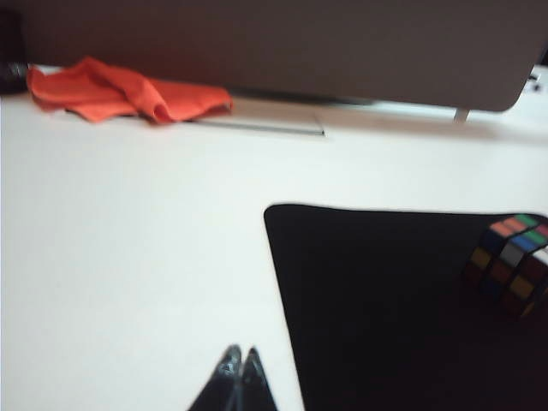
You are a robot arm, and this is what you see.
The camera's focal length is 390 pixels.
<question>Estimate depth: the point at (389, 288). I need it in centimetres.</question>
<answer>The camera is 33.2 cm from the point at (389, 288).</answer>
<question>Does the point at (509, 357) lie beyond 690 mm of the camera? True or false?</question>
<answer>False</answer>
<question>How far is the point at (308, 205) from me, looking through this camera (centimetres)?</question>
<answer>About 42.8 cm.</answer>
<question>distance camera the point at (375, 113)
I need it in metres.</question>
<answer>Roughly 0.740 m.</answer>
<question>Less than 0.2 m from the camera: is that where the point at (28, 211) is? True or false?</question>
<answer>False</answer>
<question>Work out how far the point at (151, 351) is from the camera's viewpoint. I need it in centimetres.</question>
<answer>Depth: 25.4 cm.</answer>
